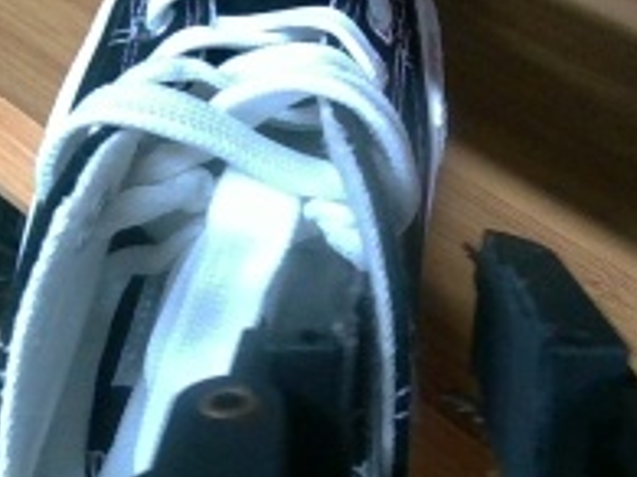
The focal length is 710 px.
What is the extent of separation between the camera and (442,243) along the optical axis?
0.591 ft

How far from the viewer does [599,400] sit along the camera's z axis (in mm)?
75

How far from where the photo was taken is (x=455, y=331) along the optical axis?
16.5cm

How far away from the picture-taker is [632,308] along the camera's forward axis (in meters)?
0.169

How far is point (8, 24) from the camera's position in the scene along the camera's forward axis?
22.5 cm

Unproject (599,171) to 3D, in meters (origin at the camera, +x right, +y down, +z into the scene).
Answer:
(0.077, -0.018, 0.193)

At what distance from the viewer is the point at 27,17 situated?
0.748 feet

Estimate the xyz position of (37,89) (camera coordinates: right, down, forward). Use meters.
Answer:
(-0.080, -0.042, 0.207)

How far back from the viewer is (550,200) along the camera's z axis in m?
0.188

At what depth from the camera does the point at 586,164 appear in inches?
7.66

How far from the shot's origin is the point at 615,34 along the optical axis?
224 mm
